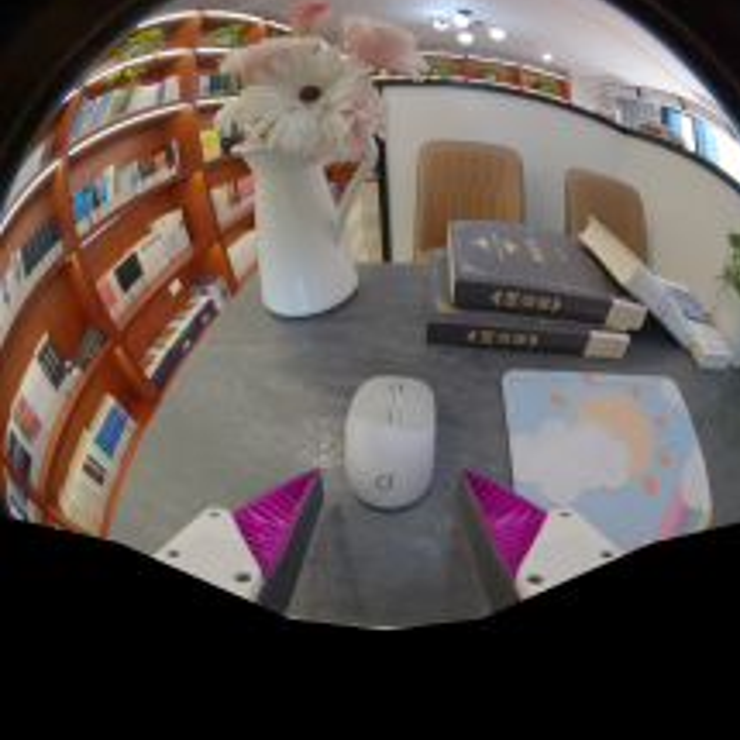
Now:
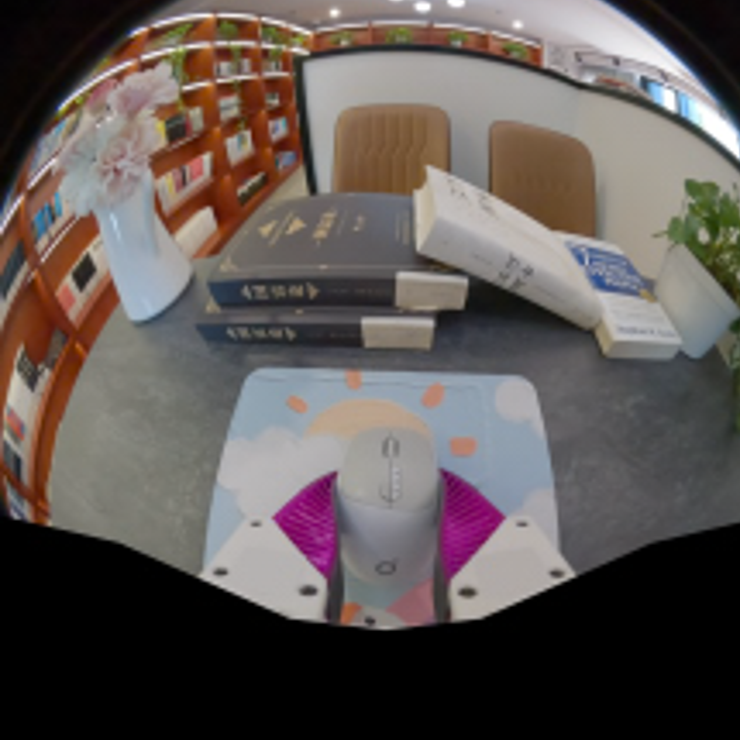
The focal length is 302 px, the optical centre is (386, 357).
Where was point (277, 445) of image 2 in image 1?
[558, 435]
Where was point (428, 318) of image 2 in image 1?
[625, 334]
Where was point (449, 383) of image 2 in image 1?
[639, 382]
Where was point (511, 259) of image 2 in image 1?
[664, 296]
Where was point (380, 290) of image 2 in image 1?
[599, 311]
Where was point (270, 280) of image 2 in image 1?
[525, 289]
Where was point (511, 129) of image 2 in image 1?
[584, 177]
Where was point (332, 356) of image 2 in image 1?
[564, 362]
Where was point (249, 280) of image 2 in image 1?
[505, 286]
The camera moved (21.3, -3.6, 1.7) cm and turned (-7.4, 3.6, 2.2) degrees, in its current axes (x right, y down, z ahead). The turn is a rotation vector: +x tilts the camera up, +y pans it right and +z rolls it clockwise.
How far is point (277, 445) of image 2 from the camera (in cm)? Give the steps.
Same point in image 1: (558, 435)
Lens distortion: too large to triangulate
Depth by eye: about 21.2 cm
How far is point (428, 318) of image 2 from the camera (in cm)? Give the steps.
Same point in image 1: (625, 334)
Lens distortion: too large to triangulate
Depth by eye: about 24.8 cm
